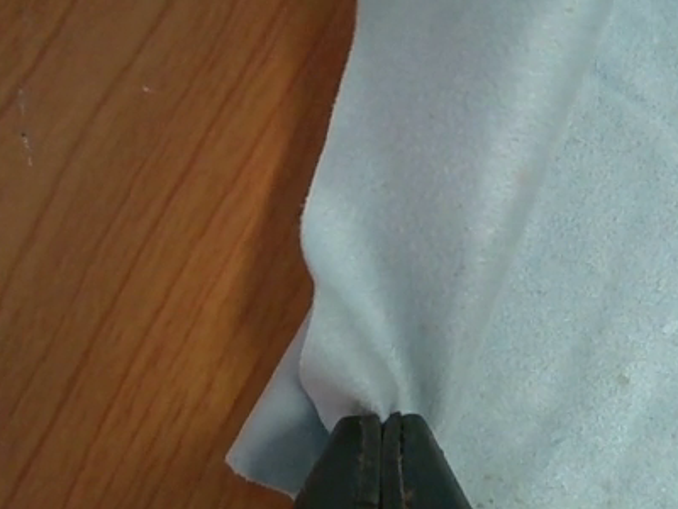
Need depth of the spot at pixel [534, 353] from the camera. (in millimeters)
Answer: approximately 105 mm
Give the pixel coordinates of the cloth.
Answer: [629, 146]
